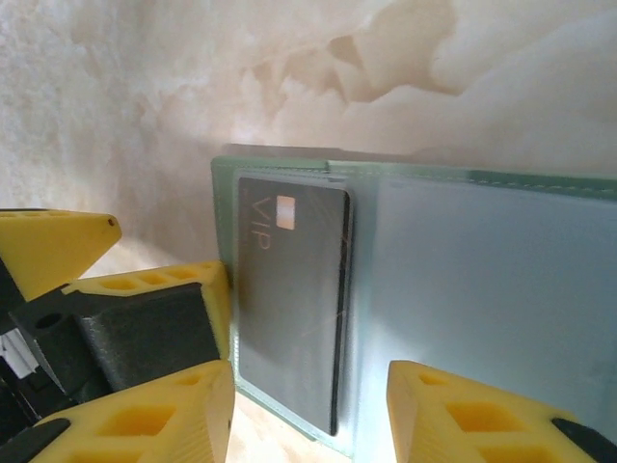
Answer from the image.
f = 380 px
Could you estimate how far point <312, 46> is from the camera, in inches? 4.9 in.
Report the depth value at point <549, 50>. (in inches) 3.3 in.
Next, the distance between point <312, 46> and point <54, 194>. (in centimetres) 28.3 cm.
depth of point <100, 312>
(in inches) 3.9 in.
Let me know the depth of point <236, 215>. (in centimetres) 15.5 cm.
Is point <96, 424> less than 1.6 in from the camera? No.
